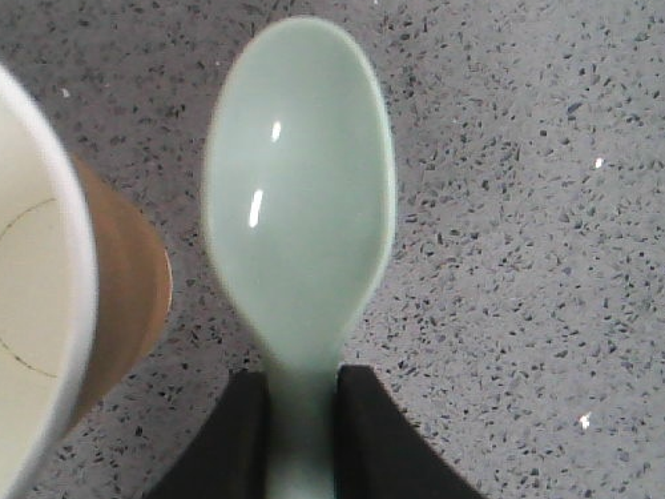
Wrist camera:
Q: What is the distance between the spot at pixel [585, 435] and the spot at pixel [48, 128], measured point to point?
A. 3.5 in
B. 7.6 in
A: B
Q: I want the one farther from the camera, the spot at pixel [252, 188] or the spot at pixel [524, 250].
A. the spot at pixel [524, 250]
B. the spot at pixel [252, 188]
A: A
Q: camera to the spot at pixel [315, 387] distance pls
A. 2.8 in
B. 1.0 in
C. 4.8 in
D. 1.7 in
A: C
